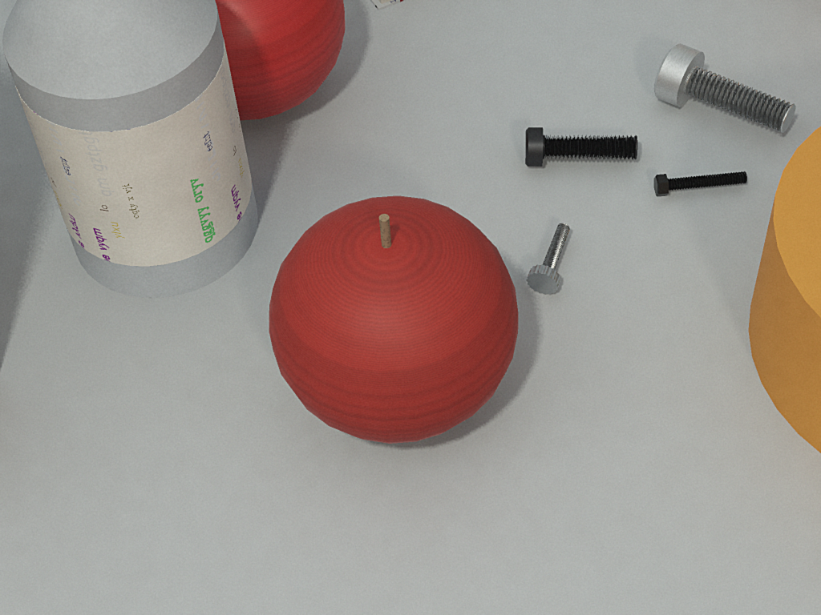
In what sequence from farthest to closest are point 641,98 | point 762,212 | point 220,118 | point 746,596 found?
point 641,98 → point 762,212 → point 220,118 → point 746,596

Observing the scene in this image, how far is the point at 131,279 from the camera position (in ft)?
1.40

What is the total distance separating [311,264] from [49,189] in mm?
137

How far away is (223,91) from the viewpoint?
39.6 centimetres

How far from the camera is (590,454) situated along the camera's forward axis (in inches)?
15.40

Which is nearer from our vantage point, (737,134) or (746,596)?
(746,596)

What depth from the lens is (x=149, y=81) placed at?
36.9cm

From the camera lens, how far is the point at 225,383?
1.351 feet

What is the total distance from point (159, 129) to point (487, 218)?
11.3cm

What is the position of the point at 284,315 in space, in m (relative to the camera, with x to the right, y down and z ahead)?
(-0.032, 0.002, 0.367)

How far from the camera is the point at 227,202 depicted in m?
0.42

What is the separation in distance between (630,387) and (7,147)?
221mm

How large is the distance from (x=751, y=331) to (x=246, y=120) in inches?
7.09

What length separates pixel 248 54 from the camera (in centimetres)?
43.5

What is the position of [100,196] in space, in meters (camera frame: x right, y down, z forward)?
(-0.086, -0.031, 0.398)

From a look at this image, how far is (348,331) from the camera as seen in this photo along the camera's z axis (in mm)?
354

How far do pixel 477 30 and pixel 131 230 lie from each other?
15.6 centimetres

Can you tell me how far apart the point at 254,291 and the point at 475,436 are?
0.09 m

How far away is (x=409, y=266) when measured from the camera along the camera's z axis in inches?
14.04

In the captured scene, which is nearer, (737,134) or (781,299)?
(781,299)

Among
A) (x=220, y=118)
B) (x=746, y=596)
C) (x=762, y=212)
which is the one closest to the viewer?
(x=746, y=596)

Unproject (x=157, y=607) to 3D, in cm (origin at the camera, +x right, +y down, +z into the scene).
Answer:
(-6.5, 7.7, 36.9)
